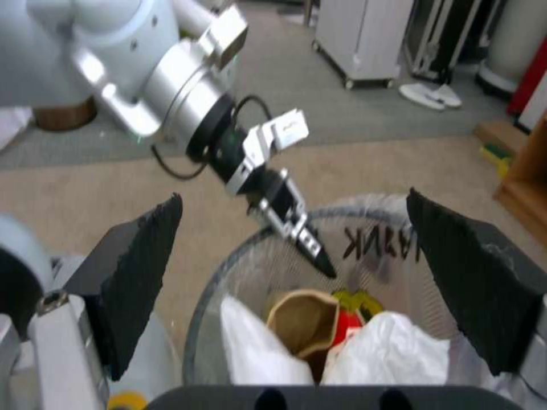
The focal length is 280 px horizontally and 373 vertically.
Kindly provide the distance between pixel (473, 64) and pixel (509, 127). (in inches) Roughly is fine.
Straight line: 36 in.
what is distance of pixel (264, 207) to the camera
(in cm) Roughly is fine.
I'd say 30 cm.
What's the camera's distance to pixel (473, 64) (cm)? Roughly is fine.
Close to 210 cm.
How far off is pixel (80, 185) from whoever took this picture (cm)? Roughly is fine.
Its depth is about 92 cm.
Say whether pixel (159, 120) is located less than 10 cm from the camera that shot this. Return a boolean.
False
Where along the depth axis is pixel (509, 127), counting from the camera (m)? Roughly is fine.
About 1.41 m.
